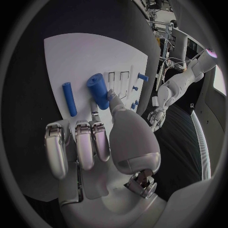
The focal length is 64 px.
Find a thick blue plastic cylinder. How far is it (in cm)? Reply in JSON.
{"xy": [98, 91], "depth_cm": 11.5}
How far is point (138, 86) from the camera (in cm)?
28.2
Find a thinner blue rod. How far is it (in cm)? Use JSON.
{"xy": [69, 99], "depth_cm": 9.4}
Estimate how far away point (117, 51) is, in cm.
13.2
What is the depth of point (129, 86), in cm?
22.6
